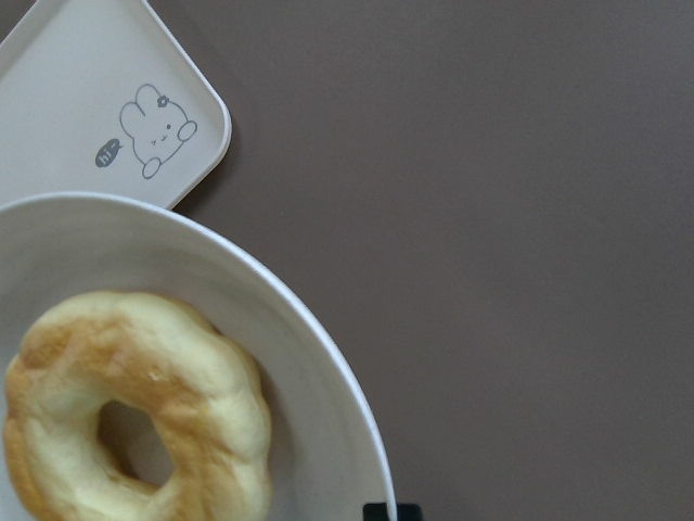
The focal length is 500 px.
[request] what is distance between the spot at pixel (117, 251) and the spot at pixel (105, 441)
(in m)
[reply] 0.085 m
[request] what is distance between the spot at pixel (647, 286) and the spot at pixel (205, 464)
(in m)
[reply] 0.254 m
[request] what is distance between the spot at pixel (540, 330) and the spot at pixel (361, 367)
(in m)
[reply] 0.115 m
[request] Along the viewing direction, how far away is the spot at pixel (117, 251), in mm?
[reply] 182 mm
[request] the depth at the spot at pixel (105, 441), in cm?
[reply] 20.9 cm
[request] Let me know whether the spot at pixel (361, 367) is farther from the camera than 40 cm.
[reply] nope
